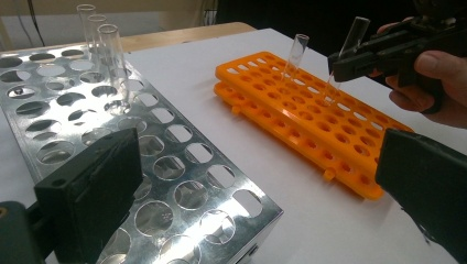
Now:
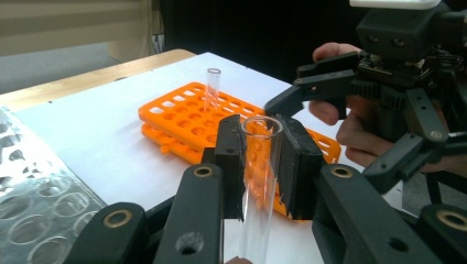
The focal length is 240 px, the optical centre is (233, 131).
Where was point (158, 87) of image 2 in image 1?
[223, 54]
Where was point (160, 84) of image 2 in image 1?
[225, 51]
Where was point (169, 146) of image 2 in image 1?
[240, 107]
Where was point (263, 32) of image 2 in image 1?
[321, 17]
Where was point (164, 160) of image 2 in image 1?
[234, 120]
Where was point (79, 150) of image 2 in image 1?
hidden
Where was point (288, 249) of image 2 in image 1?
[353, 221]
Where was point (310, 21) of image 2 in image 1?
[376, 10]
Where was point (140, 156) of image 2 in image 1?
[211, 113]
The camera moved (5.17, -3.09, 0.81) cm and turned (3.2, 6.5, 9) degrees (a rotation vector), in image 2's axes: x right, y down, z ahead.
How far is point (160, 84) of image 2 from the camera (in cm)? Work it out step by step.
In image 1: (225, 51)
Lens distortion: small
Corrected for the turn = (225, 51) rotated by (-3.2, -6.5, -9) degrees = (187, 69)
Shift in x = 187 - 160 = 27 px
Pixels from centre = 187 - 233 = -46 px
Depth = (focal length * move right - pixels from centre * move ahead) / shift = (240 * 5.17 - (-46) * 0.81) / 27 = (1240.8 - (-37.26)) / 27 = 1278.06 / 27 = 47.3 cm
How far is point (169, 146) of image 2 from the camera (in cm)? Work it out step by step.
In image 1: (240, 107)
Lens distortion: small
Corrected for the turn = (240, 107) rotated by (-3.2, -6.5, -9) degrees = (210, 122)
Shift in x = 210 - 169 = 41 px
Pixels from centre = 210 - 233 = -23 px
Depth = (focal length * move right - pixels from centre * move ahead) / shift = (240 * 5.17 - (-23) * 0.81) / 41 = (1240.8 - (-18.63)) / 41 = 1259.43 / 41 = 30.7 cm
